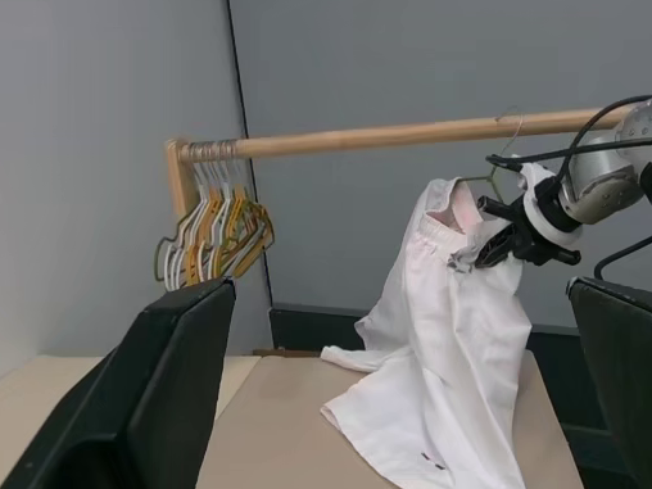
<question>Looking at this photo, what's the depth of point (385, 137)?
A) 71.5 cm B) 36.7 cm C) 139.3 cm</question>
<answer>A) 71.5 cm</answer>
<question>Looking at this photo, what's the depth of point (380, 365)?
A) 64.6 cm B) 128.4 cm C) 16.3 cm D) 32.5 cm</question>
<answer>A) 64.6 cm</answer>
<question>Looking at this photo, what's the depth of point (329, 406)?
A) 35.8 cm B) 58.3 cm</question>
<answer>B) 58.3 cm</answer>
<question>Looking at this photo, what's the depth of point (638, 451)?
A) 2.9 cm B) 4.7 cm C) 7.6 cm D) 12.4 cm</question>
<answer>C) 7.6 cm</answer>
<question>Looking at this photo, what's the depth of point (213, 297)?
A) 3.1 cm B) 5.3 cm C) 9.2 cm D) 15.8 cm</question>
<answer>C) 9.2 cm</answer>
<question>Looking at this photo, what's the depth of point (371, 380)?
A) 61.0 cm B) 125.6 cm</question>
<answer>A) 61.0 cm</answer>
